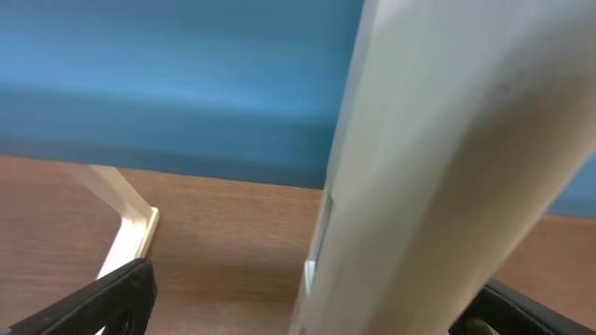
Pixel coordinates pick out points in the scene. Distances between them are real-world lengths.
A straight line from the point at (316,37) to the point at (29,199) would be 35.8 cm long.
A straight line from the point at (165,251) to the point at (534,267) would be 37.0 cm long.
A straight line from the point at (52,207) to the point at (209,302) would be 18.5 cm long.
